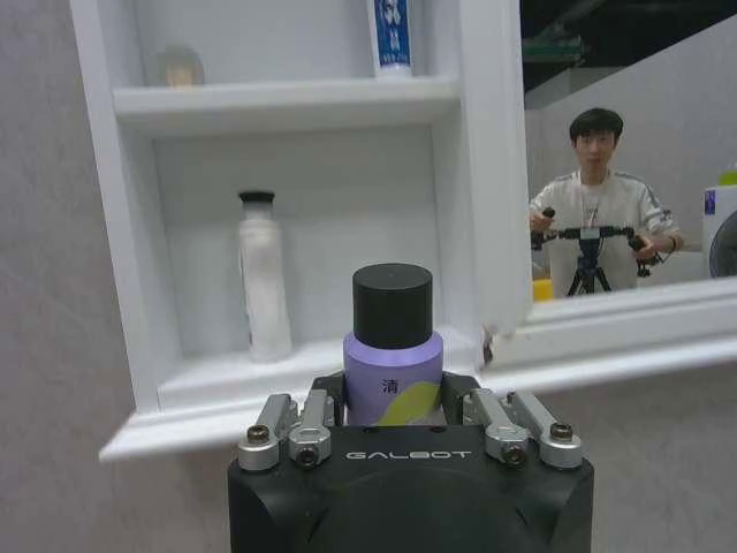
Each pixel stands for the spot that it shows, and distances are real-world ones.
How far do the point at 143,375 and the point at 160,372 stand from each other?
17 mm

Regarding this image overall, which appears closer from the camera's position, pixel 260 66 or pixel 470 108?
pixel 470 108

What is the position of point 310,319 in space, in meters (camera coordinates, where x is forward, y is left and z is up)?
(0.456, 0.063, -0.039)

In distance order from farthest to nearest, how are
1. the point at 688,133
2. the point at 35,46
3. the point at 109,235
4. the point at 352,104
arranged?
the point at 688,133 > the point at 35,46 > the point at 352,104 > the point at 109,235

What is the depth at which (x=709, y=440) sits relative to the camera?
21.80 inches

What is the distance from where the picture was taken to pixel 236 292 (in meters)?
0.44

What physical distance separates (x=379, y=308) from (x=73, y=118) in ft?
1.26

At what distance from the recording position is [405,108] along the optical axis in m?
0.39

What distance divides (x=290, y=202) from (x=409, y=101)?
5.91 inches

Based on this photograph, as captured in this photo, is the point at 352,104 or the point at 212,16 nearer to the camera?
the point at 352,104

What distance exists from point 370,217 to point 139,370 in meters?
0.25

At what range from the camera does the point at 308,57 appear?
0.42 meters

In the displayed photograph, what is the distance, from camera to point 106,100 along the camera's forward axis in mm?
315

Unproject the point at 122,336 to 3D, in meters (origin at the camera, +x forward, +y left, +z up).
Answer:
(0.427, 0.239, -0.053)

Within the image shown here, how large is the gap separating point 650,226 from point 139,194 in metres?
0.46

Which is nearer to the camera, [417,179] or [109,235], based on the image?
[109,235]

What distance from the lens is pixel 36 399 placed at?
0.42 metres

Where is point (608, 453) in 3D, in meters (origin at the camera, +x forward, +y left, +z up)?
(0.530, -0.281, -0.204)

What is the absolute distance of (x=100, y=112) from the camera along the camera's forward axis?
315 mm

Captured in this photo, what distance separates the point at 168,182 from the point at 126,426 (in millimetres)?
218

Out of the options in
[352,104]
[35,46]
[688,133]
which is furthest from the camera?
[688,133]

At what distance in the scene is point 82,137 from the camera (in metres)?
0.40

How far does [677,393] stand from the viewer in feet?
1.76
